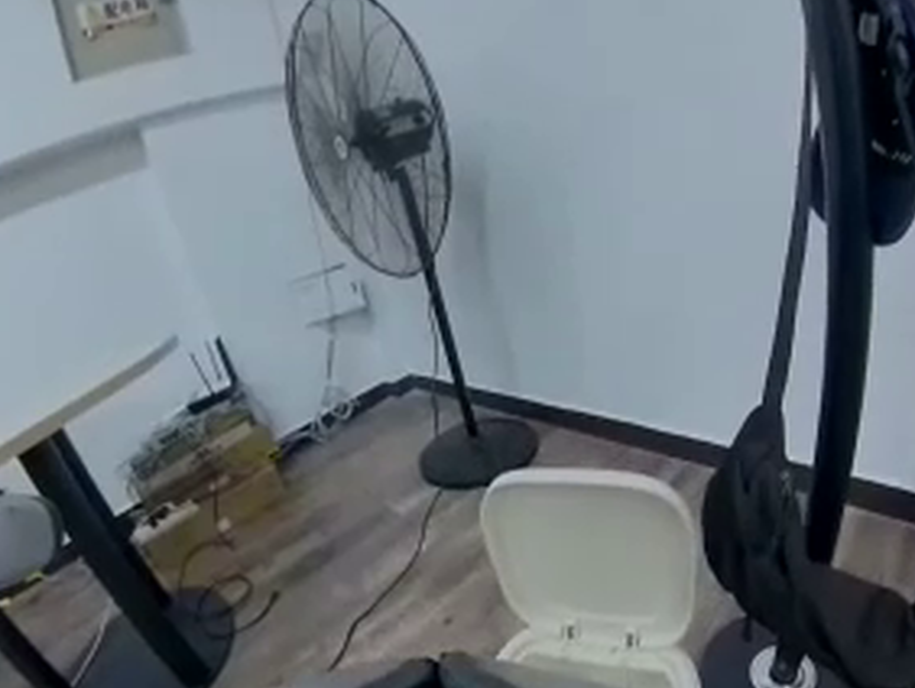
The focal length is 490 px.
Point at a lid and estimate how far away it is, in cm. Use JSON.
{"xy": [595, 550], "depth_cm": 42.6}
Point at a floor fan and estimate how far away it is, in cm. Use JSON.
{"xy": [365, 105], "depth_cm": 122.2}
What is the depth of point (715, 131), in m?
0.908
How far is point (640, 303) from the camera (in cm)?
127.2
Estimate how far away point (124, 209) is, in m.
1.687
